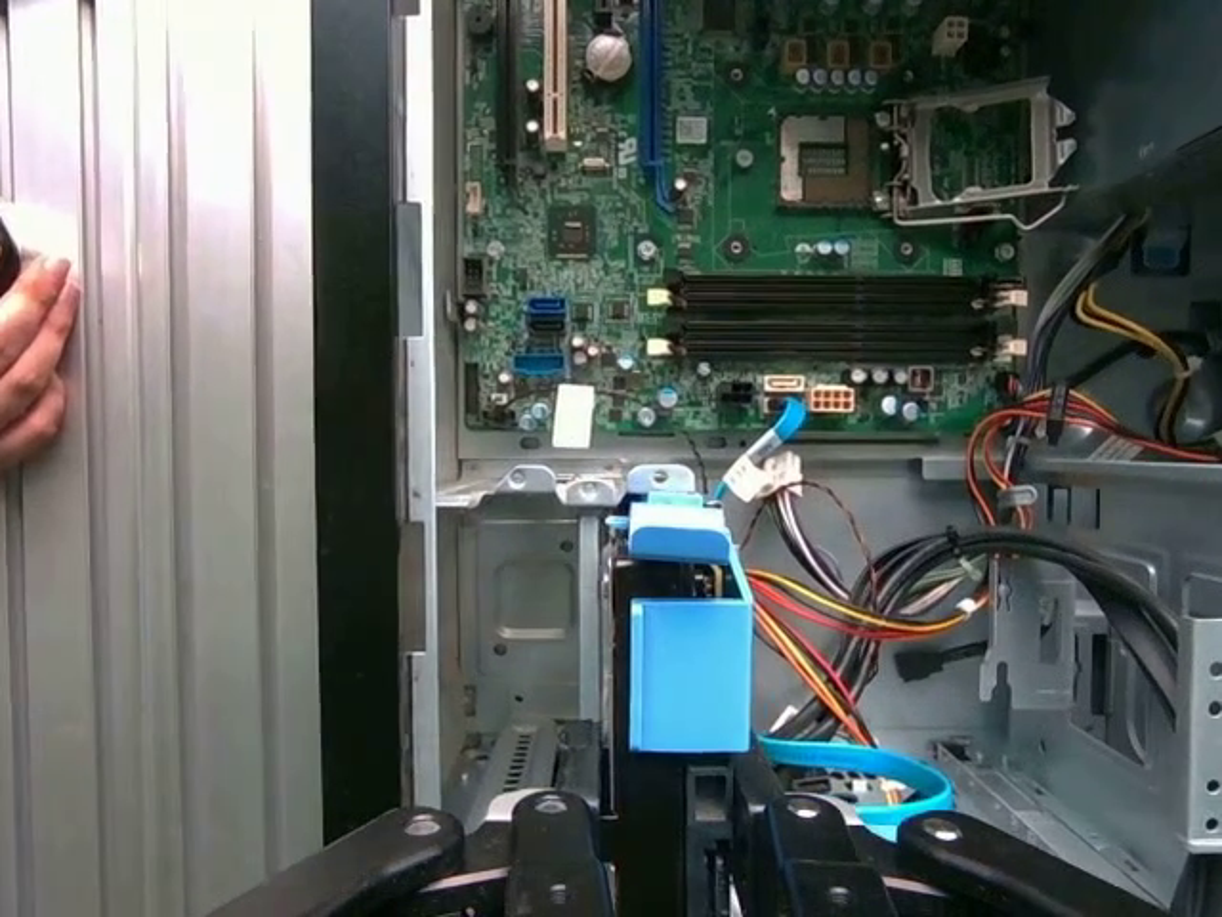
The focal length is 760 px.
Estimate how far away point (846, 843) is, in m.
0.101
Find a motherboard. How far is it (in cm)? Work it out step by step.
Pixel: (736, 205)
Opposite edges: (463, 219), (1028, 219)
Span in the image = 1028 - 463 = 565 px
Actual span ≈ 23.8 cm
Distance from the camera = focal length × actual span / span in the image = 760 × 23.8 / 565 = 32.0 cm
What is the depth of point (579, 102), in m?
0.324
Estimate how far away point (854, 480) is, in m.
0.344
